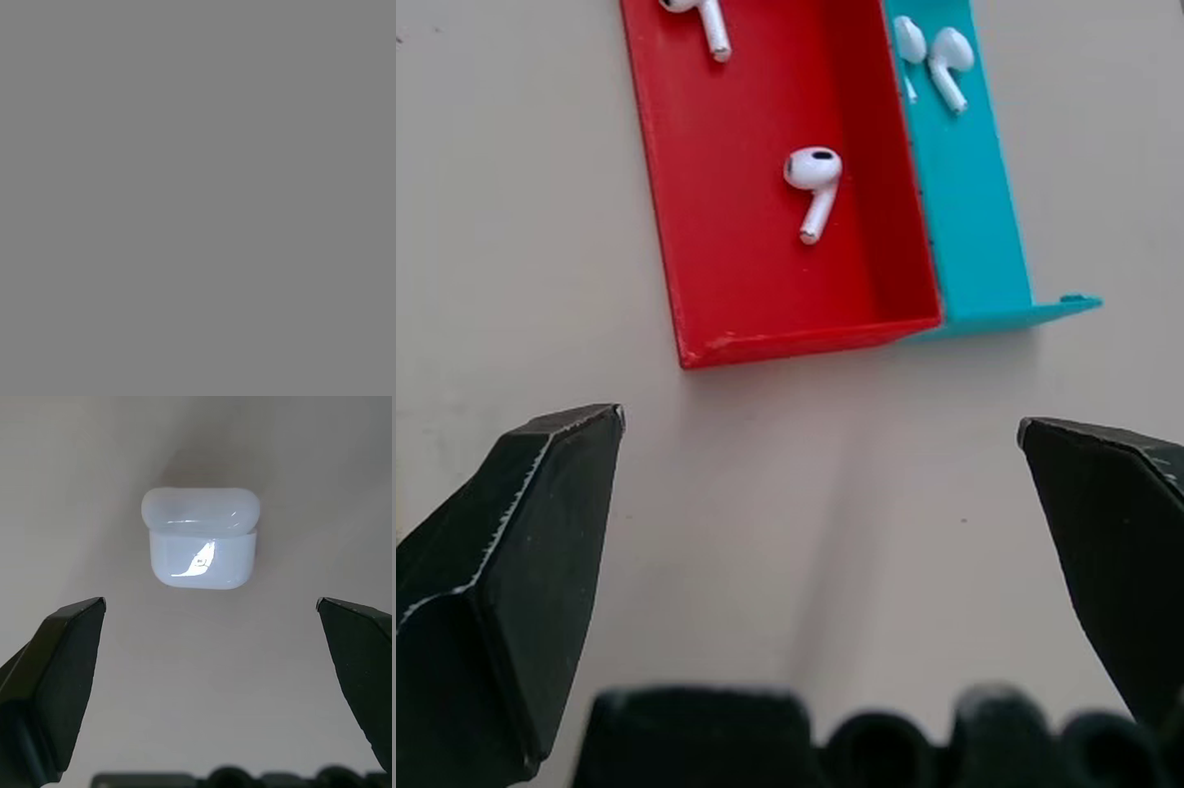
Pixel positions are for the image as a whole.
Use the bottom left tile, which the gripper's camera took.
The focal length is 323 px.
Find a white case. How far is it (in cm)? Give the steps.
Pixel: (199, 548)
Edges: (150, 538), (256, 539)
Size in pixels = sqrt((256 - 150)^2 + (539 - 538)^2) = 106 px
True size: about 4.5 cm
Distance = focal length * true size / size in pixels = 323 * 4.5 / 106 = 13.7 cm
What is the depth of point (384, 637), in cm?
7.2
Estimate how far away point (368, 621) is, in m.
0.077
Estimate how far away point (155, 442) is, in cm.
14.1
